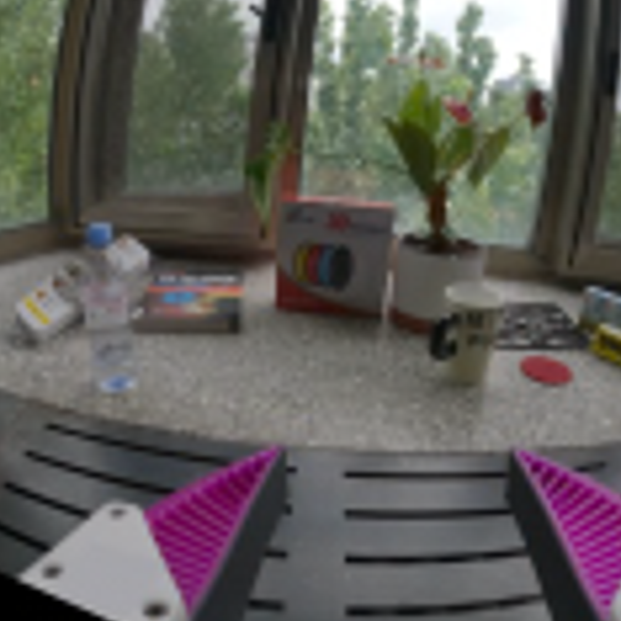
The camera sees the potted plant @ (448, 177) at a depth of 777 mm.
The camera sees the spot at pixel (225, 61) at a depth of 992 mm.
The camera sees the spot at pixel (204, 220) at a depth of 1107 mm.
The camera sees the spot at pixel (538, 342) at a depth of 787 mm.
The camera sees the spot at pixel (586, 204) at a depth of 990 mm.
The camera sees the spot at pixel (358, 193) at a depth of 1148 mm.
